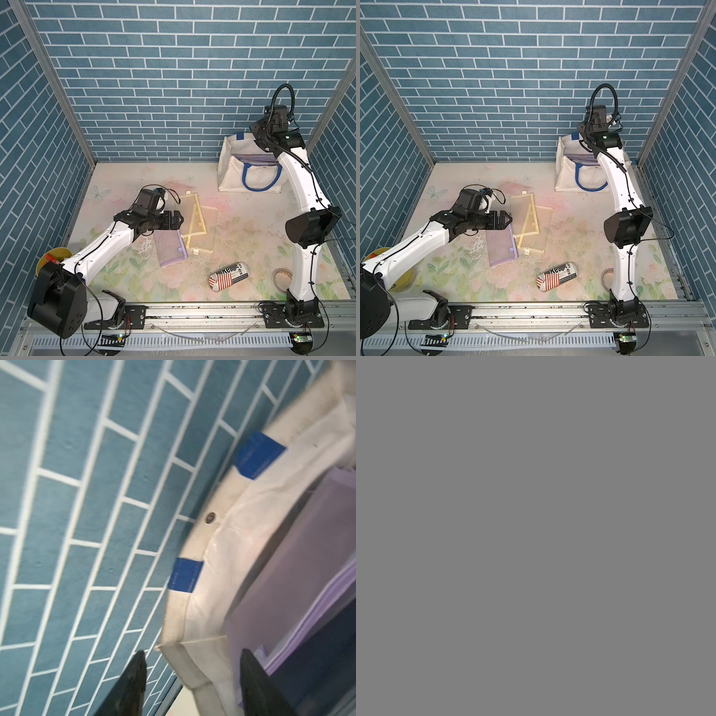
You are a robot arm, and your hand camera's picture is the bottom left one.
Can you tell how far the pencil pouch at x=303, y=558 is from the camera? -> 8.1 in
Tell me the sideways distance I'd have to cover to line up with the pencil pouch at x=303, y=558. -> right: 4.6 in
